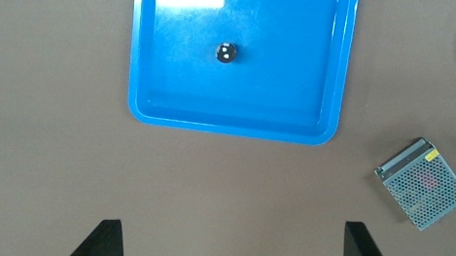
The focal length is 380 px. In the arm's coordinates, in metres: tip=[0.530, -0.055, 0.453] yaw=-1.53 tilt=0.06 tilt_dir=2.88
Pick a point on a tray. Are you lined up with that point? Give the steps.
Tray: at (234, 127)
Where the gripper would land: (255, 97)
Error right in the image ≈ -0.034 m
Error up in the image ≈ -0.045 m
Image right, in the arm's axes = (cos(yaw), sin(yaw)) = (cos(-1.53), sin(-1.53)) = (0.041, -0.999)
Image up, in the arm's axes = (-sin(yaw), cos(yaw)) = (0.999, 0.041)
Move = error right · image right + error up · image up = -0.034 · (0.041, -0.999) + (-0.045) · (0.999, 0.041) = (-0.046, 0.032) m
Goal = tip + move = (0.530, -0.055) + (-0.046, 0.032) = (0.484, -0.023) m
Length of the move = √((-0.046)² + 0.032²) = 0.056 m
Lined up (within 0.02 m)? 0.056 ≥ 0.02, so no
